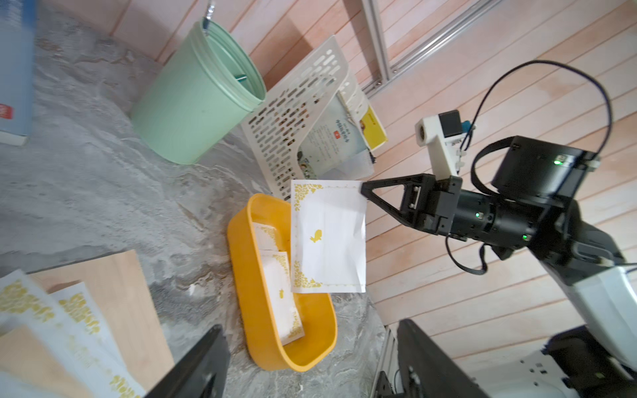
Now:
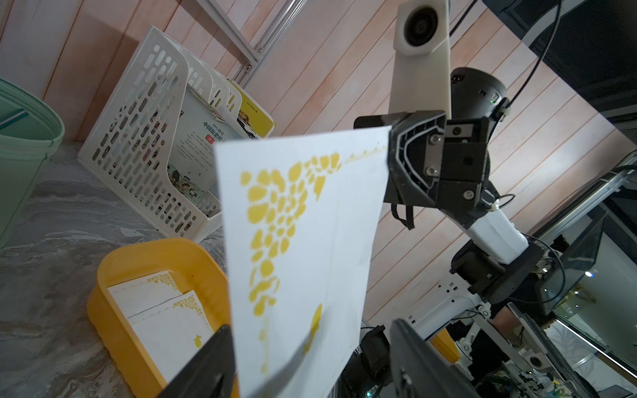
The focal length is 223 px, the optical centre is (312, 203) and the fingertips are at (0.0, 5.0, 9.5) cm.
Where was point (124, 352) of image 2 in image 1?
[248, 272]
